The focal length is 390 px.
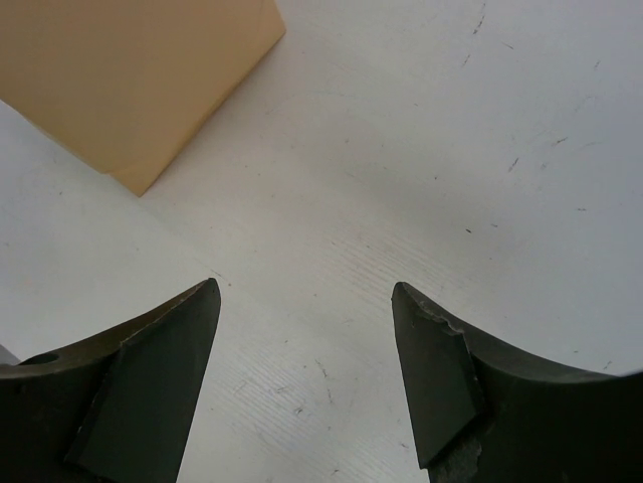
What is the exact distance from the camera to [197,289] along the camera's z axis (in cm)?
13.1

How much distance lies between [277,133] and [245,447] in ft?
0.861

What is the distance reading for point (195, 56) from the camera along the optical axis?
0.937 feet

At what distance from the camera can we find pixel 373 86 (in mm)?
351

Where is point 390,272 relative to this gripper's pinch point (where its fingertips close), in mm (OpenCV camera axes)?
(62, 3, 171)

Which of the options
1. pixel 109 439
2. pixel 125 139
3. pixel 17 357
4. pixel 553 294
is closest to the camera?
pixel 109 439

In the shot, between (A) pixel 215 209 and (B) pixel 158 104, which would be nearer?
(B) pixel 158 104

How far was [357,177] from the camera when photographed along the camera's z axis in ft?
1.106

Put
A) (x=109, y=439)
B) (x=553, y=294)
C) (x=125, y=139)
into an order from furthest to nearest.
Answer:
1. (x=553, y=294)
2. (x=125, y=139)
3. (x=109, y=439)

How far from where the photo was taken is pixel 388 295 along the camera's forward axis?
1.039ft

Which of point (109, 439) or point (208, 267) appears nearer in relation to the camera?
point (109, 439)

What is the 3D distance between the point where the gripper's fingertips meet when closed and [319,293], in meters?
0.174

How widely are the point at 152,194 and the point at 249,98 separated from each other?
124 millimetres

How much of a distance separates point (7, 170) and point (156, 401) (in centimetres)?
39.2

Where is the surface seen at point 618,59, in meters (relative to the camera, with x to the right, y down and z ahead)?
(0.255, -0.161, 0.334)

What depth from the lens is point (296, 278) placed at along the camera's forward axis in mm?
326

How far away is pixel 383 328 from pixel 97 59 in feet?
0.863

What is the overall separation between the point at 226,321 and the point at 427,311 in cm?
24.5

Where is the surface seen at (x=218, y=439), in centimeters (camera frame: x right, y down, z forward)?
(-8.2, 15.1, 30.8)

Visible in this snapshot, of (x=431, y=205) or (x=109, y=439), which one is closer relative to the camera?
(x=109, y=439)

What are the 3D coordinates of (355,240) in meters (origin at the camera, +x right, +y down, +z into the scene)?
(0.028, -0.005, 0.327)

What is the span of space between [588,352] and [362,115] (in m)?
0.263

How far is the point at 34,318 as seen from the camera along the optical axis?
34.0 centimetres

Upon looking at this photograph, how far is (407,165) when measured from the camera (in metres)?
0.335

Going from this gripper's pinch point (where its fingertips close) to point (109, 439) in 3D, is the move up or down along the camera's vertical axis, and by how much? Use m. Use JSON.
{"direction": "down", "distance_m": 0.020}

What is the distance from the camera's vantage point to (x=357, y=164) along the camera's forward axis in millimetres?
339

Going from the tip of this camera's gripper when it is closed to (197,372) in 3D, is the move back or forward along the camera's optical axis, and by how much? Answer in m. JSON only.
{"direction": "back", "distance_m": 0.023}
